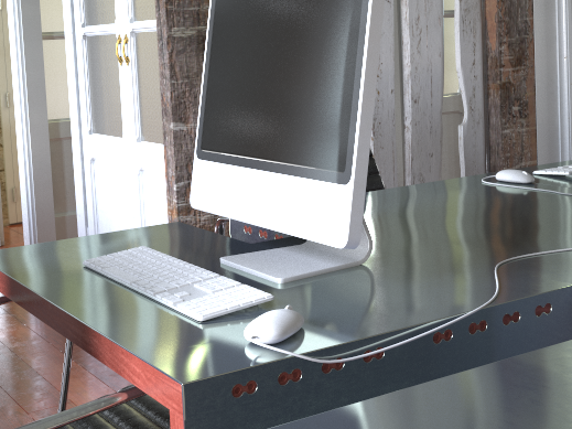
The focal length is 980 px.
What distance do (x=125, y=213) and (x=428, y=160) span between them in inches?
49.9

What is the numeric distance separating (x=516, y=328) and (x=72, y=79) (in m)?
3.15

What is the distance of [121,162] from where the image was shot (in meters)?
3.84

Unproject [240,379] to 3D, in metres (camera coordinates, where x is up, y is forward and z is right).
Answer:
(-0.19, 1.13, -0.05)

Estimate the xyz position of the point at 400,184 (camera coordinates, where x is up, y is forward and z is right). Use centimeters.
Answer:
(16, 525, 61)

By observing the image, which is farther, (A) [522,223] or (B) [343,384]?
(A) [522,223]

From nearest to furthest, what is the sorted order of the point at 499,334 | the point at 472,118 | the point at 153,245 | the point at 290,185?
the point at 499,334 < the point at 290,185 < the point at 153,245 < the point at 472,118

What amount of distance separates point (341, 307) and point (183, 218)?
153cm

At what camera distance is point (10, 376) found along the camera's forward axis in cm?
337

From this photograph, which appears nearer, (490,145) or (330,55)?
(330,55)

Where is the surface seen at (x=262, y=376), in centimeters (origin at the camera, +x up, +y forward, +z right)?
(-18, 114, -3)

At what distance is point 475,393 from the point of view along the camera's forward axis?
3.36 ft

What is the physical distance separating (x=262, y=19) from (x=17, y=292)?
1.96 feet

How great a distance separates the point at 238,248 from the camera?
1.75 metres

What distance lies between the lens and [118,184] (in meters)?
3.92

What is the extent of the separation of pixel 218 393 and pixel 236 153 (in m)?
0.60

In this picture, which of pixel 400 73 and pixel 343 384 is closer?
pixel 343 384

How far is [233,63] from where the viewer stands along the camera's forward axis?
1652 mm

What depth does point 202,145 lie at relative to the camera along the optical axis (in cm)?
173

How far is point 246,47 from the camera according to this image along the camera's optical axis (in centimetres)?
162

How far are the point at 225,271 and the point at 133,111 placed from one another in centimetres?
220

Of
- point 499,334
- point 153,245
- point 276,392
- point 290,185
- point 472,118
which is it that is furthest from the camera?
point 472,118

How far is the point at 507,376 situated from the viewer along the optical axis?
1.06m
